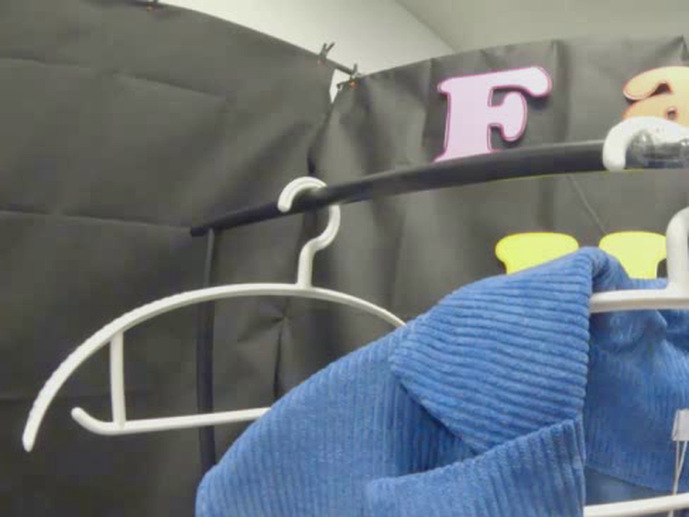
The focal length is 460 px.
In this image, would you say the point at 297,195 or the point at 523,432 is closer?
the point at 523,432

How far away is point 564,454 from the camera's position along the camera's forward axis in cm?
11.0

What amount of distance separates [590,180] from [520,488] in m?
0.852

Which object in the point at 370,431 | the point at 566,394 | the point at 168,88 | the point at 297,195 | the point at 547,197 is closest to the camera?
the point at 566,394

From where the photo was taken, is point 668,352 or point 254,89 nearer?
point 668,352

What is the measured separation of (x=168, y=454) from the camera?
2.880 feet

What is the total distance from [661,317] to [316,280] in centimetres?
98.8

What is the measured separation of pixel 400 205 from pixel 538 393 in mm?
955

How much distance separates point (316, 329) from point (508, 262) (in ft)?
1.587

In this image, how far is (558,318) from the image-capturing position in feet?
0.430

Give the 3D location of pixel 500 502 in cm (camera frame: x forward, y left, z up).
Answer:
(11.0, -4.3, -8.2)

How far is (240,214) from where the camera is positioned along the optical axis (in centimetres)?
43.1

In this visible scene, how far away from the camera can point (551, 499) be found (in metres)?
0.106

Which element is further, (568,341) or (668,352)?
(668,352)

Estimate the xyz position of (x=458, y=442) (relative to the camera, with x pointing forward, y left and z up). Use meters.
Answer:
(0.141, -0.038, -0.073)

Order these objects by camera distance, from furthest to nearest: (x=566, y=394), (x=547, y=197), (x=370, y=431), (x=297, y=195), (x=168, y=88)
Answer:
(x=168, y=88) > (x=547, y=197) > (x=297, y=195) > (x=370, y=431) > (x=566, y=394)

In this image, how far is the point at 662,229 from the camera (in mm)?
692

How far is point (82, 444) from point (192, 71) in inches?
42.21

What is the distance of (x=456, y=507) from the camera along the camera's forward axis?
0.375 feet

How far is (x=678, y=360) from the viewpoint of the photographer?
163 millimetres

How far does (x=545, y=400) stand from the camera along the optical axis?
4.65 inches

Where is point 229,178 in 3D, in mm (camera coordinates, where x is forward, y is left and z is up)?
(1139, 306, 239)

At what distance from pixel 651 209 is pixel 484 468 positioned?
82.1cm
